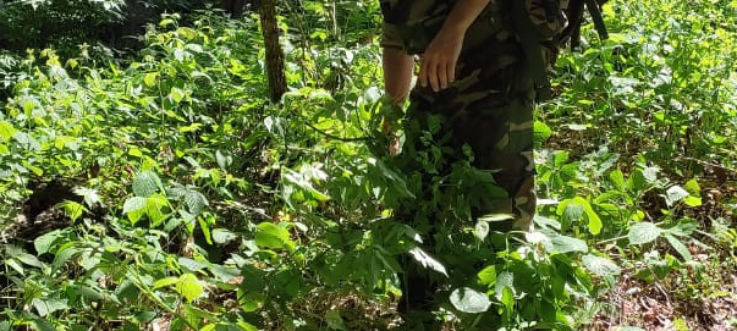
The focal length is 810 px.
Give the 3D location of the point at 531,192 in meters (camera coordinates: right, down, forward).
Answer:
(0.64, 0.10, 3.16)

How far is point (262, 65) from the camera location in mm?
5242

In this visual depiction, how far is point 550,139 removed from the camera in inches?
204

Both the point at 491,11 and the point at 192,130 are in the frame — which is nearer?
the point at 491,11

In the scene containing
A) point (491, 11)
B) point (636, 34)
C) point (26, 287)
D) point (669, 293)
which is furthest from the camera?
point (636, 34)

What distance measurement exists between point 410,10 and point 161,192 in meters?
1.15

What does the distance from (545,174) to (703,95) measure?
2123 mm

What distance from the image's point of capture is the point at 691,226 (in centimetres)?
287

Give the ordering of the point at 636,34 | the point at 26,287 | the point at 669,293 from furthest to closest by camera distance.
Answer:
the point at 636,34 > the point at 669,293 > the point at 26,287

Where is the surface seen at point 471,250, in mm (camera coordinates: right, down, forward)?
(356, 291, 2780)

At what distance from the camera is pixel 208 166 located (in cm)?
421

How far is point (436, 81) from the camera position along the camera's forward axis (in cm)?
289

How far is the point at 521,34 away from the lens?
3.11 meters

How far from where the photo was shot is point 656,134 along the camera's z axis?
4919 millimetres

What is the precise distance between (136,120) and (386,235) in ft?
7.81

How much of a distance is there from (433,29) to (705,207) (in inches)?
98.0

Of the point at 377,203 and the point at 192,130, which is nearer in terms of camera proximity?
the point at 377,203

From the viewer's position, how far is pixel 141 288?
7.87ft

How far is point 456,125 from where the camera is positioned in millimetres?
3140

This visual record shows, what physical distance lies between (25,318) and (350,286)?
1.07m

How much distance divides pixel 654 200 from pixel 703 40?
4.02 feet

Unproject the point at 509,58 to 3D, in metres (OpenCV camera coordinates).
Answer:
(0.55, -0.42, 3.12)

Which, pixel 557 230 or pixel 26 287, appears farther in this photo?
pixel 557 230
